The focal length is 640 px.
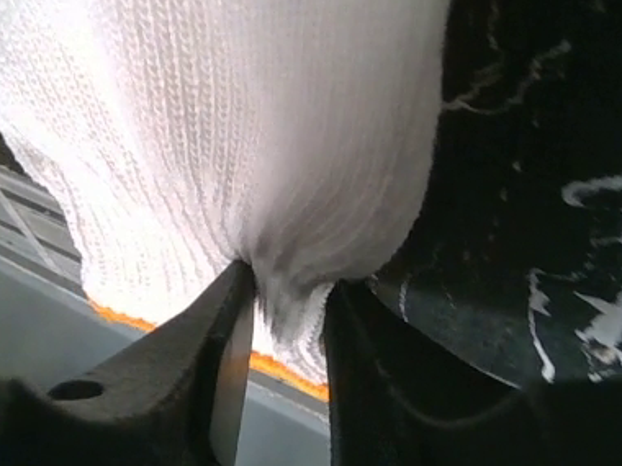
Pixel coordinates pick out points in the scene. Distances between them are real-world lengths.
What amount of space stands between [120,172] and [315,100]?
0.055 m

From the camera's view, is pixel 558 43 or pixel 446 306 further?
pixel 446 306

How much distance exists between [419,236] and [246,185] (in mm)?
36

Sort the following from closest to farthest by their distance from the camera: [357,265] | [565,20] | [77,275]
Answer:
[565,20] < [357,265] < [77,275]

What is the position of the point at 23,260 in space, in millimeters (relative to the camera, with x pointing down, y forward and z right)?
(12, 283, -127)

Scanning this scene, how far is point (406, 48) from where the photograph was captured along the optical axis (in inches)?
3.50

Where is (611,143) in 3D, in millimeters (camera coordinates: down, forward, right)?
(-13, 89, 42)

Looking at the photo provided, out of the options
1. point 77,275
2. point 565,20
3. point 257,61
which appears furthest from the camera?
point 77,275

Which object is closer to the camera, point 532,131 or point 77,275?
point 532,131

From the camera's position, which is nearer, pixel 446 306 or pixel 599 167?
pixel 599 167

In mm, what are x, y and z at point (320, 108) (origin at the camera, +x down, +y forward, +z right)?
(-20, 100, 1)

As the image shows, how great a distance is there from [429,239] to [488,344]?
0.035 meters

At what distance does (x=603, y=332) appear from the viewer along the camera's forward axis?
0.404 ft

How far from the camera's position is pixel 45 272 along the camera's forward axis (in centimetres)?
28.0

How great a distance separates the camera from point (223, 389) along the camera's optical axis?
0.075 metres

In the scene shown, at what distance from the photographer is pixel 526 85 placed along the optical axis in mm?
88

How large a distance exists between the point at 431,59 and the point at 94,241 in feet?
0.349

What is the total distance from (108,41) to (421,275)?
0.257 ft

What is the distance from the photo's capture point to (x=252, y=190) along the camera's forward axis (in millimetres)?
121

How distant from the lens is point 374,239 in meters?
0.119

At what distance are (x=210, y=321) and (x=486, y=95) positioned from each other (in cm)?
5.4

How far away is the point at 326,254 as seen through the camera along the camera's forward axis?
0.124 metres

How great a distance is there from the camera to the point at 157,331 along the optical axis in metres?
0.098
